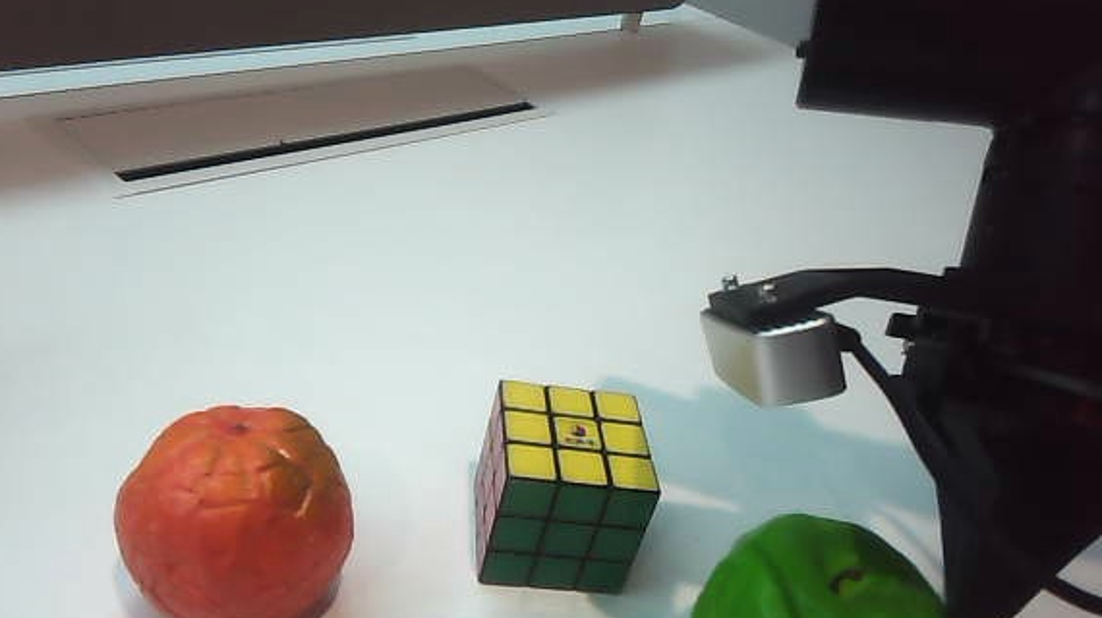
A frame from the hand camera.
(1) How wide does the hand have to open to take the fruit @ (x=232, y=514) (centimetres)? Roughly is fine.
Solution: roughly 7 cm
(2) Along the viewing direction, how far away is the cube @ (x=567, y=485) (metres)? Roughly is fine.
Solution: roughly 0.31 m
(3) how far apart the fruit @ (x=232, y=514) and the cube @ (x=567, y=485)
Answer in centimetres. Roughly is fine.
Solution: roughly 11 cm
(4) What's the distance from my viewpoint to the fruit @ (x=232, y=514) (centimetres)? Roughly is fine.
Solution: roughly 26 cm
